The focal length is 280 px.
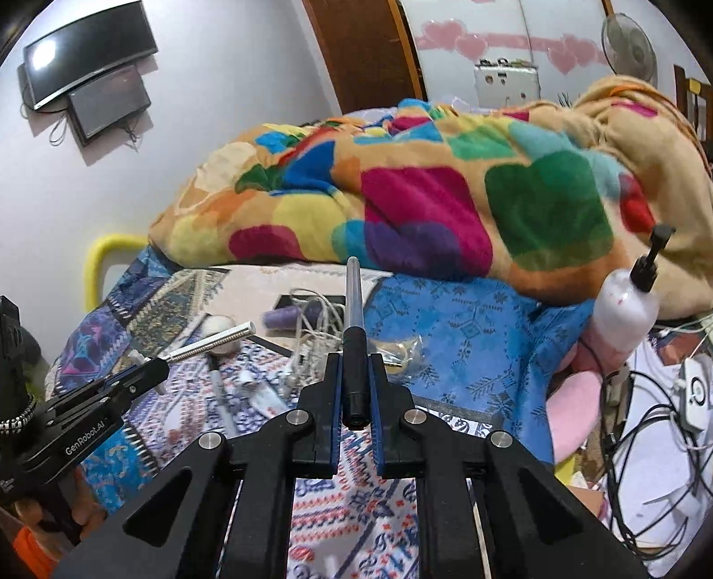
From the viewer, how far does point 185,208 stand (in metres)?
0.551

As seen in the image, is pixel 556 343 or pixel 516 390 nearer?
pixel 516 390

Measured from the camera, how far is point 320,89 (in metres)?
2.182

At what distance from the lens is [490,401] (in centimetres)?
16.1

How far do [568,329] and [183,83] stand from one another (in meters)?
1.845

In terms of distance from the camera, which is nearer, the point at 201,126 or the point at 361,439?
the point at 361,439

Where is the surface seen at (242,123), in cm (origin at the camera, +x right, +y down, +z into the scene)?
(-73.8, -109.8, 148.7)

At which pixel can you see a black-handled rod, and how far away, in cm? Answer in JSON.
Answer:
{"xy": [355, 352], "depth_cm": 11.6}

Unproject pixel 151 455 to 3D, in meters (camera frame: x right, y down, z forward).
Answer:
(-0.203, 0.165, 0.184)

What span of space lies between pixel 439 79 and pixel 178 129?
5.269ft

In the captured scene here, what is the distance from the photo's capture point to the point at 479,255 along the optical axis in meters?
0.262

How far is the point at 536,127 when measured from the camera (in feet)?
0.871

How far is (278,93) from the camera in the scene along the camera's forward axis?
1.708 meters

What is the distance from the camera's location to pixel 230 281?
1.146ft

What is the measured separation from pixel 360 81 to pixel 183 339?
2694mm

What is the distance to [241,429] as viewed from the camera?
19.4 centimetres

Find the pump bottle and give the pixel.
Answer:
(627, 311)

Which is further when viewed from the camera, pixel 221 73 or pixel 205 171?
pixel 221 73

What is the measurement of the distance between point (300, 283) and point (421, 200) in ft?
0.539
